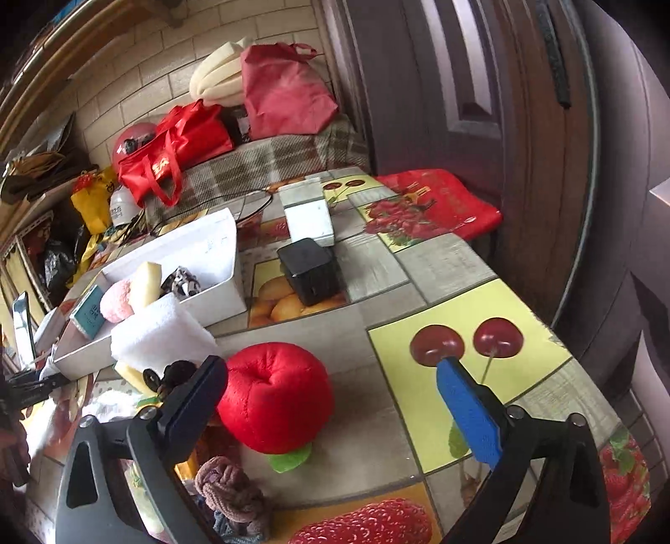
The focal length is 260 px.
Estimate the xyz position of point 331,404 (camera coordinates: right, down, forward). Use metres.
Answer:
(-0.001, 0.065, 0.130)

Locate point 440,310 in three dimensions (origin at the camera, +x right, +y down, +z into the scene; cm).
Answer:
(8.5, 2.1, 19.0)

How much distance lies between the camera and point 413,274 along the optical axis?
0.760ft

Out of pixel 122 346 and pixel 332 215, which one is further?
pixel 332 215

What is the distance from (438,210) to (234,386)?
56.4 centimetres

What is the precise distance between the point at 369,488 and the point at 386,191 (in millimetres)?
414

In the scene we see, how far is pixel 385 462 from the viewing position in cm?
11.3

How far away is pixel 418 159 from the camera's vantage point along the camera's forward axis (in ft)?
2.238

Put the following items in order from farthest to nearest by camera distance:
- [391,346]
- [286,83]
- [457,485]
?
[286,83] → [391,346] → [457,485]

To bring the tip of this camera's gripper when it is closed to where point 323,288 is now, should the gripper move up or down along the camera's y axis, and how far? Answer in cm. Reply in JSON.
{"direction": "up", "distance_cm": 3.2}

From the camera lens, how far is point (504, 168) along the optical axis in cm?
39.5

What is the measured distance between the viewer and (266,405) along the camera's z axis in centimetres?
10.9

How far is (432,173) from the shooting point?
25.08 inches

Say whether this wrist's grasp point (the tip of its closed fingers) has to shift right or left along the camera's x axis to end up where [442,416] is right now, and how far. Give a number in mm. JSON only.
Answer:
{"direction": "right", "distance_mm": 62}

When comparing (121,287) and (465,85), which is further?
(465,85)

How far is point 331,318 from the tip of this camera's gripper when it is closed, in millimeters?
91

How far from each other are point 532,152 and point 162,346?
0.544 metres

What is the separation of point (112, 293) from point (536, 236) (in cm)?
67.3

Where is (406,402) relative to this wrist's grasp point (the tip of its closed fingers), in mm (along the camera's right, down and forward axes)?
(43, 34, 10)

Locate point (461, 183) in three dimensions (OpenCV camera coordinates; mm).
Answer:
(331, -257, 569)

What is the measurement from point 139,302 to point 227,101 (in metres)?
0.744

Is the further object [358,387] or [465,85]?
[465,85]

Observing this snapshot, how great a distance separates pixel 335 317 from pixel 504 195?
1.517 ft

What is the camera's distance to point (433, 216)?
537 millimetres

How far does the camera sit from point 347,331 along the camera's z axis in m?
0.202

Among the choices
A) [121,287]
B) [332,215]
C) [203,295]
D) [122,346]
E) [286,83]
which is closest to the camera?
[122,346]

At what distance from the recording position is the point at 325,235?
0.332 metres
